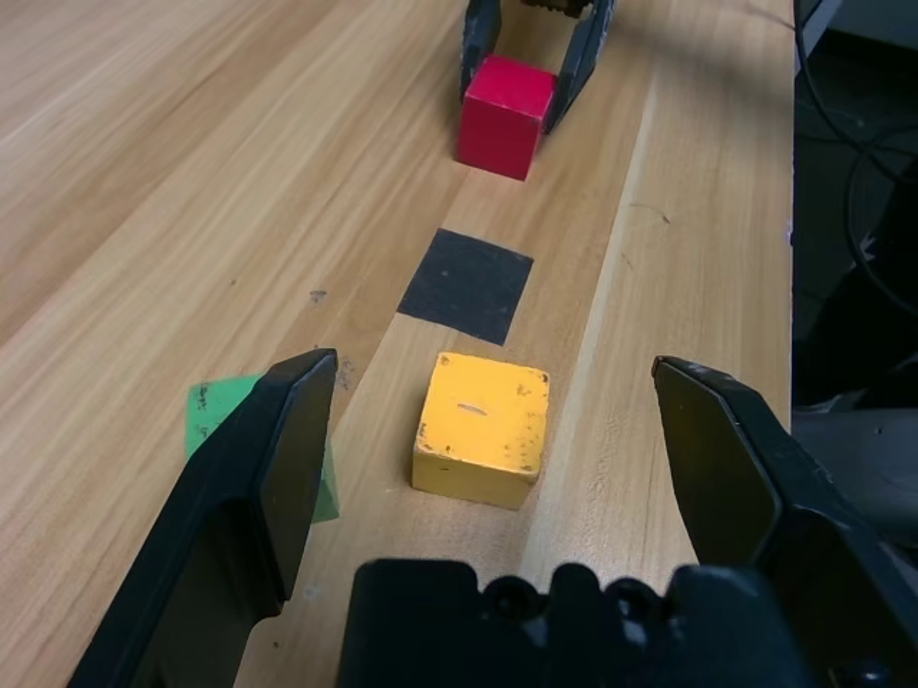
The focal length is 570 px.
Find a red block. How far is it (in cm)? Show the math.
Position in the image: (508, 96)
Endpoints: (486, 170), (518, 63)
Apparent span = sqrt((518 - 486)^2 + (170 - 63)^2) = 112 px
Physical span ≈ 5.5 cm
Depth = focal length * physical span / apparent span = 570 * 5.5 / 112 = 28.0 cm
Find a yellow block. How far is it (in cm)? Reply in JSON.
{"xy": [479, 440], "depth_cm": 17.4}
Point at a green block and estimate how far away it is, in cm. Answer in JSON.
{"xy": [211, 400], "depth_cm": 17.1}
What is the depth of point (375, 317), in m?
0.24
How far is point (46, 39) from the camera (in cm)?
33.4
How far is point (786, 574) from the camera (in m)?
0.08
